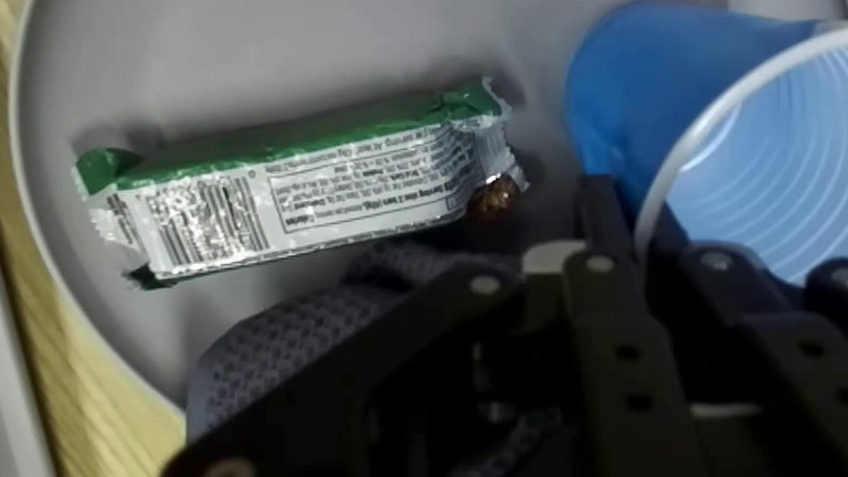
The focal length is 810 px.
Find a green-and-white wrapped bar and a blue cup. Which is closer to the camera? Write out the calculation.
Green-and-white wrapped bar: pixel (296, 179), depth ≈ 24.0 cm
Blue cup: pixel (670, 73), depth ≈ 17.0 cm
Depths: 17.0 < 24.0
Closer: blue cup
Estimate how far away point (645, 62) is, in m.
0.191
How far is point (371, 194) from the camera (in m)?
0.242
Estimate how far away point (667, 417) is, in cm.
8.4
